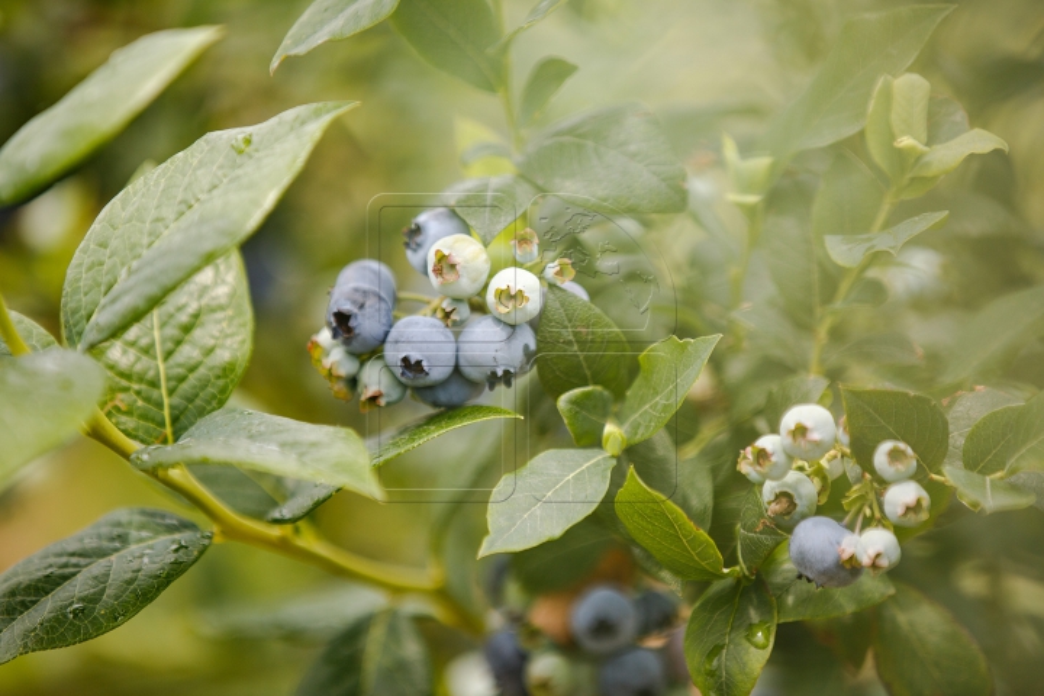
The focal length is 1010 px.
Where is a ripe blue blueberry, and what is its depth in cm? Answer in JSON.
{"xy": [495, 351], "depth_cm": 18.1}
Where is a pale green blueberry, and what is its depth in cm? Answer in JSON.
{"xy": [458, 266], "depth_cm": 17.9}
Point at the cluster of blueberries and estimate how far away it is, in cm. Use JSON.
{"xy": [431, 329], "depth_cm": 18.1}
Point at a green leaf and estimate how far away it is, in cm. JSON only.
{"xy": [184, 221], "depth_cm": 16.2}
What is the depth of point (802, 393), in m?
0.189
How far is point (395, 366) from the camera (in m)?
0.182
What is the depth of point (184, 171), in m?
0.168
